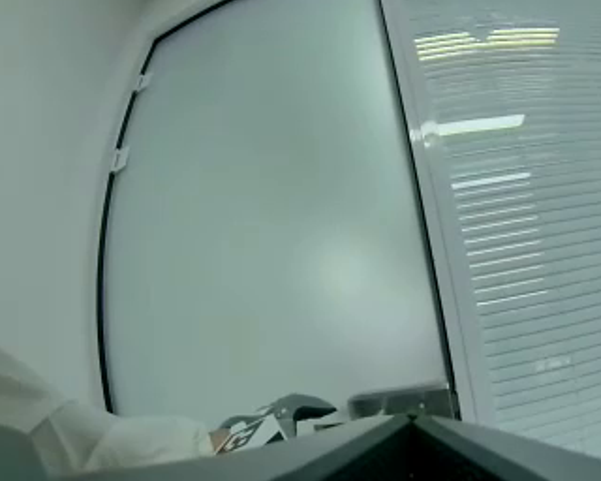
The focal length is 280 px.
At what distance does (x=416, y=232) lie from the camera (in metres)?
0.45

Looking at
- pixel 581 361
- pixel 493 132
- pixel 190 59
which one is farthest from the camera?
pixel 190 59

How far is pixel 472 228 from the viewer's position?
397mm

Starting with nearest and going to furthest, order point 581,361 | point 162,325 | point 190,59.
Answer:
point 581,361 < point 162,325 < point 190,59

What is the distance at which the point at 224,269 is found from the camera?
23.70 inches

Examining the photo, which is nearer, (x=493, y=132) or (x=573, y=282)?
(x=573, y=282)

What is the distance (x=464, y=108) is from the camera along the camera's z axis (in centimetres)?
45.6

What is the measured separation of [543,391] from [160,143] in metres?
1.05

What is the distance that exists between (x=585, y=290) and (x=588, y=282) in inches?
0.60

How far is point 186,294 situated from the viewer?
634 millimetres

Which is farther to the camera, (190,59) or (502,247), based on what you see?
(190,59)

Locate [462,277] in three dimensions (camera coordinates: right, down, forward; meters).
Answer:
(0.244, 0.053, 0.381)

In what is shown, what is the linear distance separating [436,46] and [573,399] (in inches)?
29.55

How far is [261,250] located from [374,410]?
35.4 cm

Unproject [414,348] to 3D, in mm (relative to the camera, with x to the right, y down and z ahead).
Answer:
(172, 172, 403)

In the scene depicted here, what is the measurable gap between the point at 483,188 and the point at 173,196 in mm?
687

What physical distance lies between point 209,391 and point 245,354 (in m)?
0.12

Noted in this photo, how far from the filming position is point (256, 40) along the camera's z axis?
0.78m

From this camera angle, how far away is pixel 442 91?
1.591 feet

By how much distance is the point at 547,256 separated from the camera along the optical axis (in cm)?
33.0

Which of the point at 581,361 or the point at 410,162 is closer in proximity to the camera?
the point at 581,361

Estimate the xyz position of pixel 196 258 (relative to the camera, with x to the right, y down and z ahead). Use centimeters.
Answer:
(-22.6, 3.5, 64.4)

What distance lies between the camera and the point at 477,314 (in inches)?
14.10
